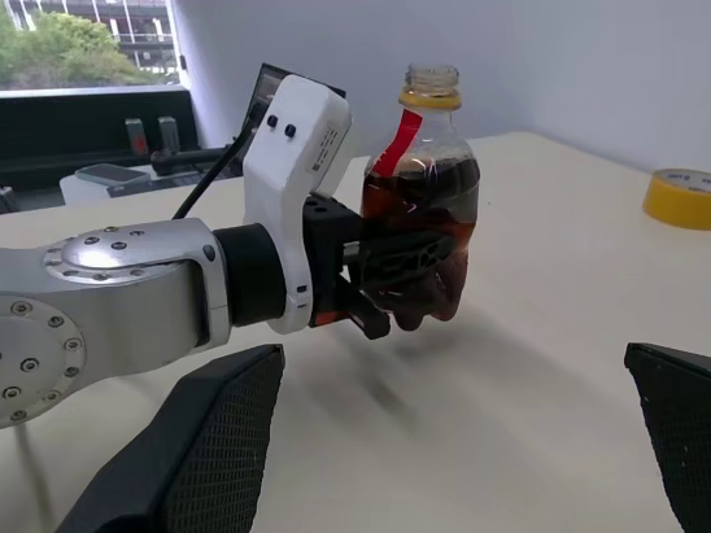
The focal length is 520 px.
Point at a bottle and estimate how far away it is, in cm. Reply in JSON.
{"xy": [423, 180], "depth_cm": 28.2}
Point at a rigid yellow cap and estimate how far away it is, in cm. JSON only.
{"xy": [690, 200], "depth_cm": 55.7}
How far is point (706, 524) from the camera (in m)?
0.08
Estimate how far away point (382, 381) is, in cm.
33.0
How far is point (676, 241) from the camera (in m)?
0.54
